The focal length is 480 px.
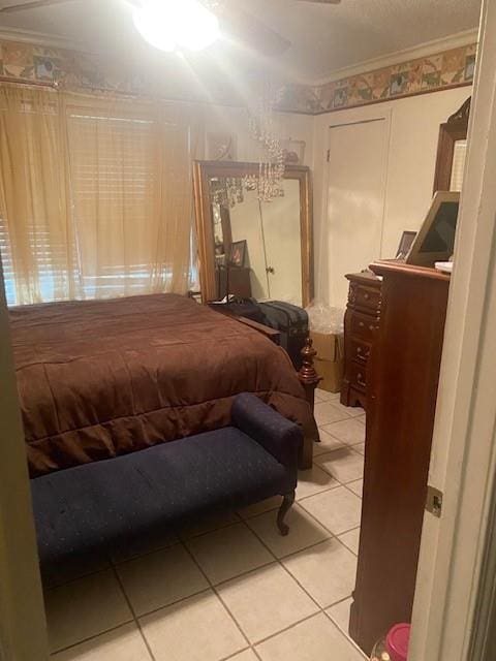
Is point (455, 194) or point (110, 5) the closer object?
point (455, 194)

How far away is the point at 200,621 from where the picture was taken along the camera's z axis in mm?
1827

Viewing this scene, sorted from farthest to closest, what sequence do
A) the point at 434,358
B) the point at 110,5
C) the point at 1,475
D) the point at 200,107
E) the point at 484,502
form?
1. the point at 200,107
2. the point at 110,5
3. the point at 434,358
4. the point at 484,502
5. the point at 1,475

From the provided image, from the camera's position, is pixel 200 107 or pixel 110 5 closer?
pixel 110 5

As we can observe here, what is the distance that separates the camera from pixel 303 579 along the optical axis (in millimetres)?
2033

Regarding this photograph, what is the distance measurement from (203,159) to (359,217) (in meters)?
1.38

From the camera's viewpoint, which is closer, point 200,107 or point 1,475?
point 1,475

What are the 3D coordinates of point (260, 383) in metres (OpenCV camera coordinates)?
(0.07, 0.29, 2.65)

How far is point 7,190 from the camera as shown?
3.24 meters

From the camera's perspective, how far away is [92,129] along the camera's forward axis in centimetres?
349

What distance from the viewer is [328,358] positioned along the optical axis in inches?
155

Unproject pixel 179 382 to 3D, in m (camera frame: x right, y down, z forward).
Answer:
(-0.34, 0.26, 2.42)

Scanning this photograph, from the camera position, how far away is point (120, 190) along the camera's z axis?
12.0 feet

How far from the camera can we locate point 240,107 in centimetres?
405

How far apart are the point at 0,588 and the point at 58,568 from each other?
1265 millimetres

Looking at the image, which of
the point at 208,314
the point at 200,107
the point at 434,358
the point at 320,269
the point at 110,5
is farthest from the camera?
the point at 320,269

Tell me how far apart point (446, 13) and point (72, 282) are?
117 inches

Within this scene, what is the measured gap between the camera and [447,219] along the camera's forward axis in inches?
54.3

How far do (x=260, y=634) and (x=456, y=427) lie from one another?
1.38 metres

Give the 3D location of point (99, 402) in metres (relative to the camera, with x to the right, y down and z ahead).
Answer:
(-0.68, 0.33, 2.21)

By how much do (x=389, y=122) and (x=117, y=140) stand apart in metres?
2.05

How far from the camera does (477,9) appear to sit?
271 centimetres

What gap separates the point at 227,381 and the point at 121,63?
2.55m
